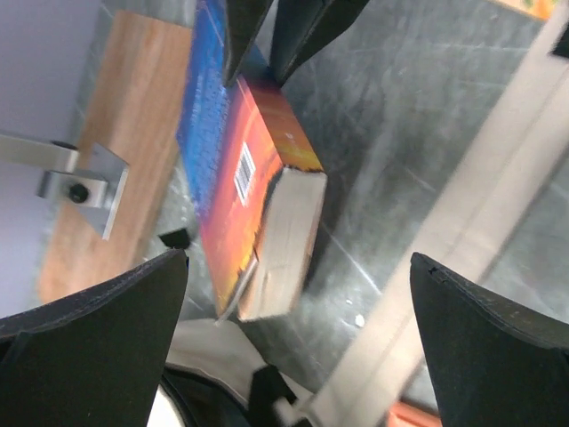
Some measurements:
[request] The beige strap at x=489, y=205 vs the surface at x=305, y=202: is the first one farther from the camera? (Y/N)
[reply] Y.
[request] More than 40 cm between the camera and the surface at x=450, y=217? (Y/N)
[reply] N.
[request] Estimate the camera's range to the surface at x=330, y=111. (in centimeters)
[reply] 30.7 cm.
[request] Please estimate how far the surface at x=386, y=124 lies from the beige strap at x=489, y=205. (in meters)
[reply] 0.092 m.
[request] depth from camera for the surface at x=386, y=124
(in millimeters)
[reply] 274 mm.
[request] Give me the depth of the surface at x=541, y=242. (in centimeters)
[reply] 20.5 cm.
